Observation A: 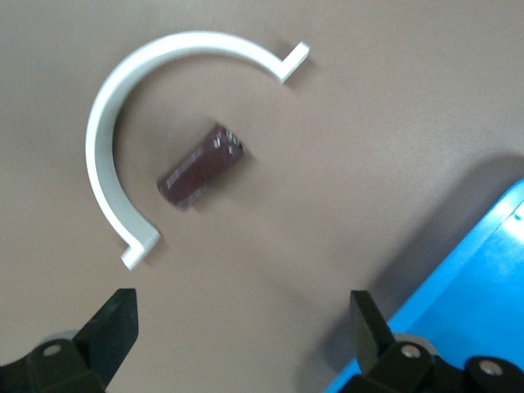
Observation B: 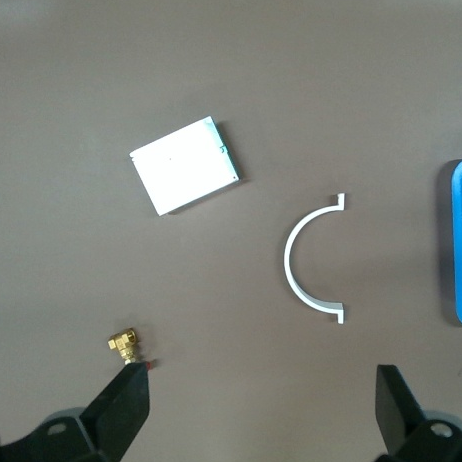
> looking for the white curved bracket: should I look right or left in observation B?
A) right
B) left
A
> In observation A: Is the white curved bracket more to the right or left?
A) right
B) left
B
